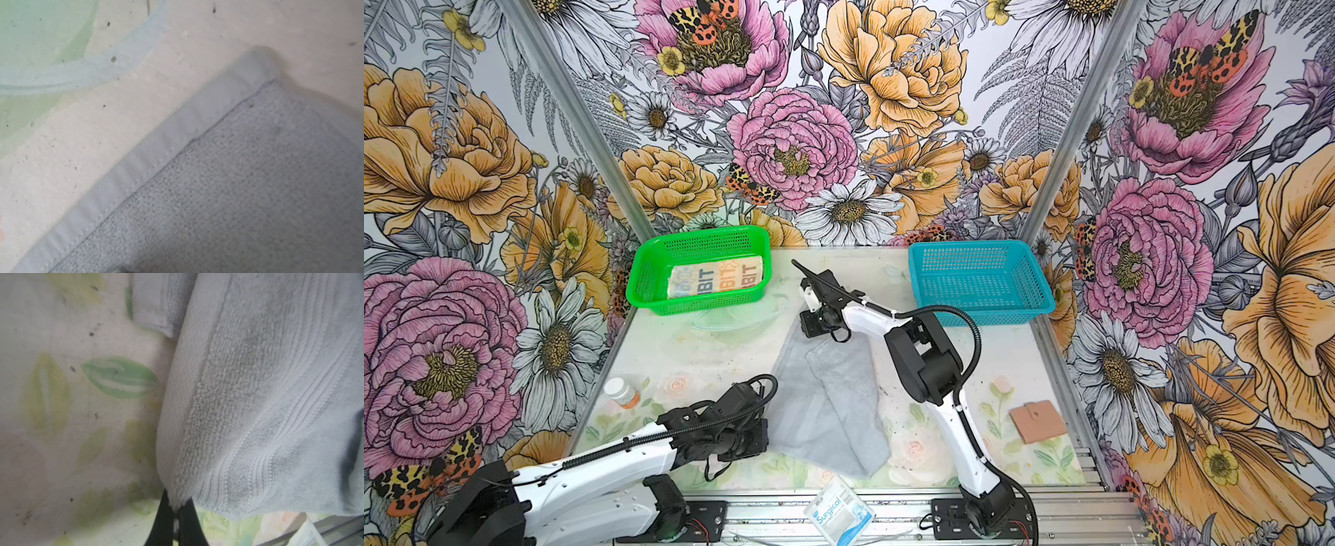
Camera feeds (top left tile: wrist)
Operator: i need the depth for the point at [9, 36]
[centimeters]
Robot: I'd say 13.1 cm.
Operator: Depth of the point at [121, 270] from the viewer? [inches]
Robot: 3.8 in, roughly.
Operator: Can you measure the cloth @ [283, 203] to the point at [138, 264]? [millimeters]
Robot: They're about 62 mm apart.
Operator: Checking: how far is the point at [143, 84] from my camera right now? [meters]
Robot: I'd say 0.114 m.
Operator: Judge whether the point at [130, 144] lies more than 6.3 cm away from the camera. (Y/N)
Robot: Y
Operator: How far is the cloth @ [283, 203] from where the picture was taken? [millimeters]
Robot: Close to 96 mm.
